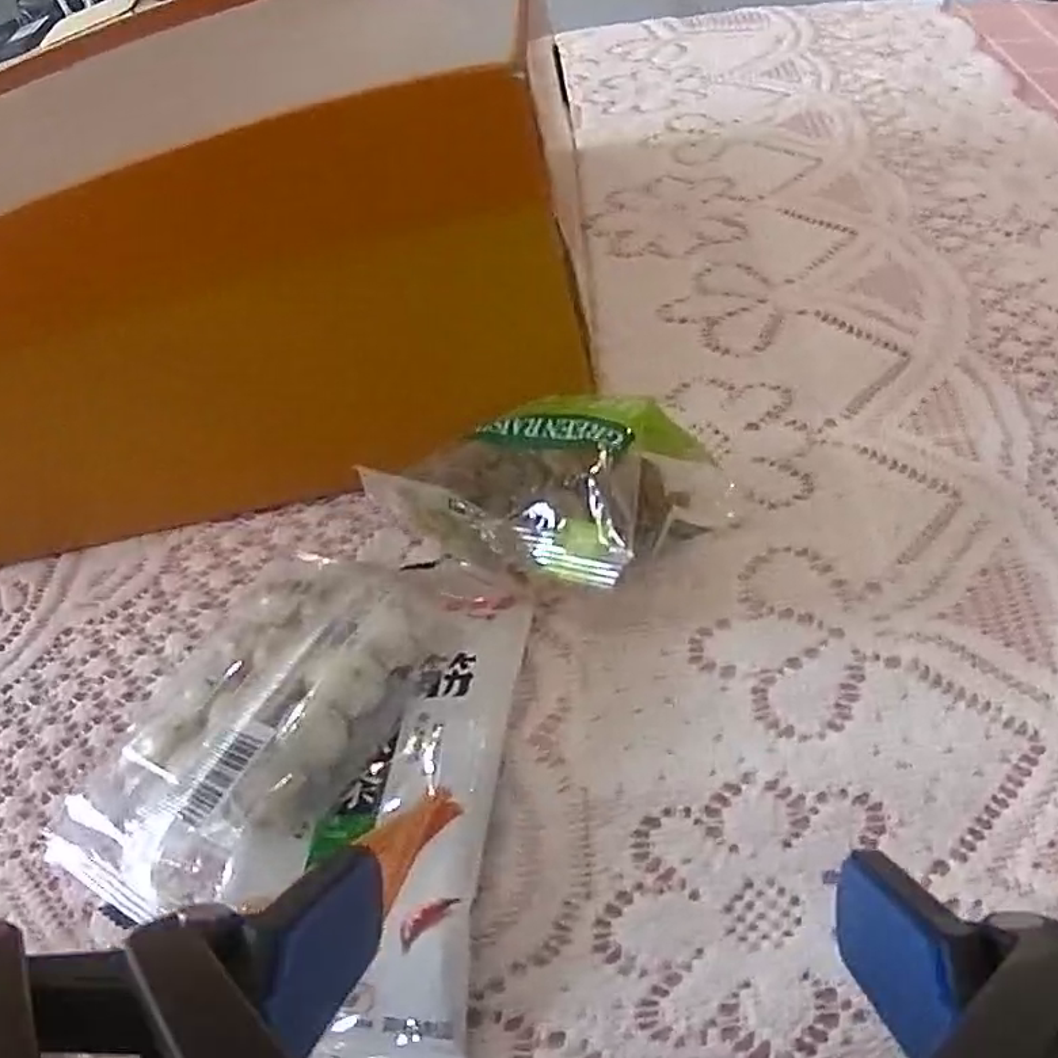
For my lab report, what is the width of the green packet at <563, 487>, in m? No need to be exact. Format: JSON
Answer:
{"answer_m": 0.06}
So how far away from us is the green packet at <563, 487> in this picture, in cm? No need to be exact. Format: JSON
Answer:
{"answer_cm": 21}
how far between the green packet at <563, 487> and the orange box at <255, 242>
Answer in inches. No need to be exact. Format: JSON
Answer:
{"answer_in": 4}
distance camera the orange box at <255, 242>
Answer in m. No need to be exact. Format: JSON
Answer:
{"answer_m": 0.22}
